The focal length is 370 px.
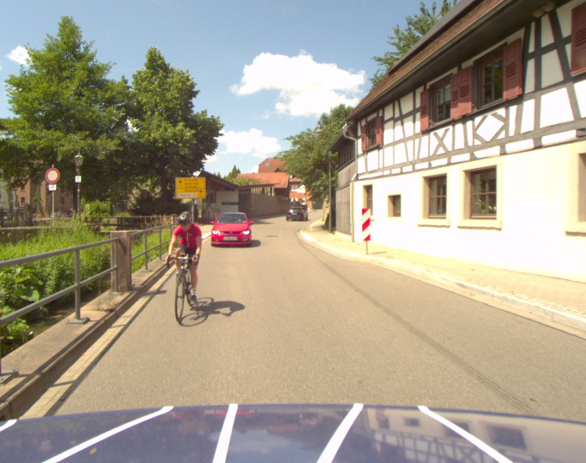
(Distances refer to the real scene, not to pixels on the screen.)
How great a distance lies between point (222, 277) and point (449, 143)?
6.98 meters

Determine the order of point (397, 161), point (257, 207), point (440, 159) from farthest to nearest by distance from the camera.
point (257, 207) > point (397, 161) > point (440, 159)

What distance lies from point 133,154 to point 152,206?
5872 mm

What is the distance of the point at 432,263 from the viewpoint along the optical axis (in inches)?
415

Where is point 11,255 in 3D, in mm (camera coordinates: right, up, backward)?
(-6599, -564, -7701)

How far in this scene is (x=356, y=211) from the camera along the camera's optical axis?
16071mm

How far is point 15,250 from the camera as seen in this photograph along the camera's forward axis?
8380 mm

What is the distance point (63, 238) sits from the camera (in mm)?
11614

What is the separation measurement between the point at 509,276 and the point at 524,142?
2781mm

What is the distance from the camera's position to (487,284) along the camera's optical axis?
26.1ft

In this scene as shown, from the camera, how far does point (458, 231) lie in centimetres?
1003

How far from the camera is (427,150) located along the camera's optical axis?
11505mm

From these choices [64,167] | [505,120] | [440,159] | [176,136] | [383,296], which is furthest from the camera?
[176,136]

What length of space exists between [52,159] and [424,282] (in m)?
21.4

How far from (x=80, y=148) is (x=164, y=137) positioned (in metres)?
6.45

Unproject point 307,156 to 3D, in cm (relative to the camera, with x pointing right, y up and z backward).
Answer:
(66, 454, -2253)

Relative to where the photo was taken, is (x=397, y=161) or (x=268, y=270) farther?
(x=397, y=161)

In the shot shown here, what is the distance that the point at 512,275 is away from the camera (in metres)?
8.54

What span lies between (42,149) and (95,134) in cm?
479

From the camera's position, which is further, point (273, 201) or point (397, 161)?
point (273, 201)

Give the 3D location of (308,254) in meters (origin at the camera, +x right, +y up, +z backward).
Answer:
(0.40, -0.79, -13.60)

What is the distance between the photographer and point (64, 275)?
8.32m

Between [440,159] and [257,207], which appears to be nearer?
[440,159]
